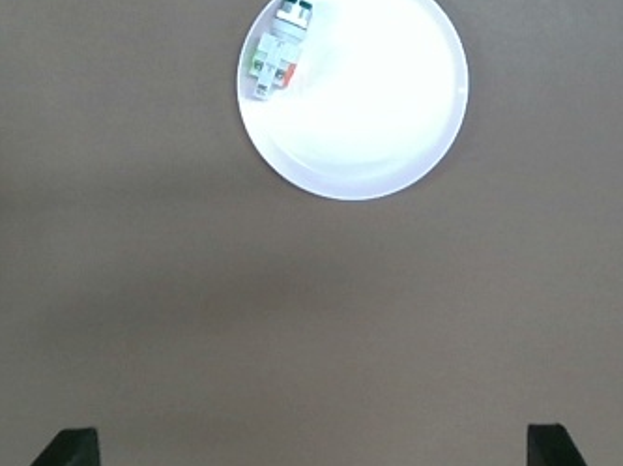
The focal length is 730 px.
Euclidean distance to the plate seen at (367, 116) from fingertips ... 446 mm
